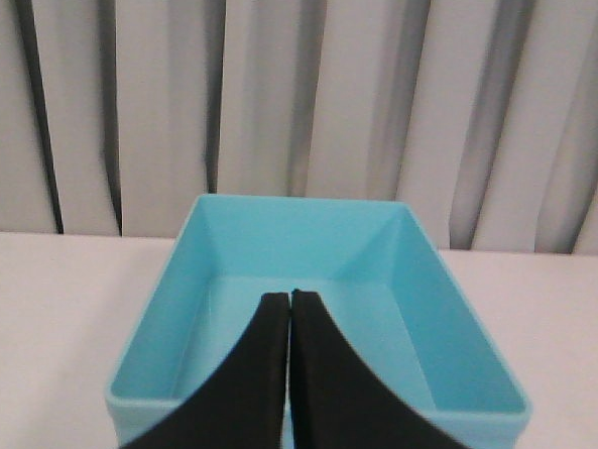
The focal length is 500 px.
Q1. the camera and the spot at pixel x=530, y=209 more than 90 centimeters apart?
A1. No.

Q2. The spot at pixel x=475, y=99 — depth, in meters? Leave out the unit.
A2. 0.610

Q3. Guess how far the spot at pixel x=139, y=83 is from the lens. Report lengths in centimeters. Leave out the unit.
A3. 58.0

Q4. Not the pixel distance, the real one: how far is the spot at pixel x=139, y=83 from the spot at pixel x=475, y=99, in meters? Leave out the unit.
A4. 0.405

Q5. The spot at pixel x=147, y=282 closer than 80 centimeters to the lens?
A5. Yes.

